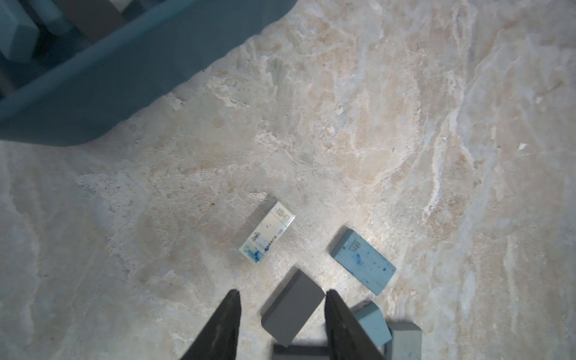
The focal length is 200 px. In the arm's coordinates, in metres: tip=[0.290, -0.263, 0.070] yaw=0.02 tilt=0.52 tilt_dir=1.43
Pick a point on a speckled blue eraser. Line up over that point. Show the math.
Speckled blue eraser: pixel (363, 261)
Spot straight below the gripper: (277, 257)
Gap right in the picture: about 0.063 m
Gap up in the picture: about -0.002 m
Picture right, in the arm's axes = (cos(yaw), sin(yaw)) = (cos(0.02), sin(0.02)) = (1.000, 0.020)
Picture up, in the arm's axes = (-sin(yaw), cos(yaw)) = (-0.020, 1.000)
Move = gap right * picture right + gap up * picture up = 0.063 * (1.000, 0.020) + (-0.002) * (-0.020, 1.000) = (0.063, -0.001) m
Target = tip + move = (0.290, -0.263) + (0.063, -0.001) = (0.353, -0.264) m
Length of the move = sqrt(0.063^2 + (-0.001)^2) = 0.063 m
Lined up before moving (within 0.02 m)? 0.063 >= 0.02, so no
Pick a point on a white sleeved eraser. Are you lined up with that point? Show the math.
White sleeved eraser: pixel (266, 232)
Spot straight below the gripper: (277, 257)
Gap right in the picture: about -0.009 m
Gap up in the picture: about 0.020 m
Picture right, in the arm's axes = (cos(yaw), sin(yaw)) = (cos(0.02), sin(0.02)) = (1.000, 0.020)
Picture up, in the arm's axes = (-sin(yaw), cos(yaw)) = (-0.020, 1.000)
Move = gap right * picture right + gap up * picture up = -0.009 * (1.000, 0.020) + 0.020 * (-0.020, 1.000) = (-0.009, 0.020) m
Target = tip + move = (0.290, -0.263) + (-0.009, 0.020) = (0.281, -0.243) m
Length of the move = sqrt((-0.009)^2 + 0.020^2) = 0.022 m
Lined up (within 0.02 m)? 0.022 >= 0.02, so no
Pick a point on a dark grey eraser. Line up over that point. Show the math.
Dark grey eraser: pixel (293, 307)
Spot straight below the gripper: (277, 257)
Gap right in the picture: about 0.010 m
Gap up in the picture: about -0.030 m
Picture right, in the arm's axes = (cos(yaw), sin(yaw)) = (cos(0.02), sin(0.02)) = (1.000, 0.020)
Picture up, in the arm's axes = (-sin(yaw), cos(yaw)) = (-0.020, 1.000)
Move = gap right * picture right + gap up * picture up = 0.010 * (1.000, 0.020) + (-0.030) * (-0.020, 1.000) = (0.011, -0.030) m
Target = tip + move = (0.290, -0.263) + (0.011, -0.030) = (0.301, -0.293) m
Length of the move = sqrt(0.011^2 + (-0.030)^2) = 0.032 m
Lined up before moving (within 0.02 m)? 0.032 >= 0.02, so no
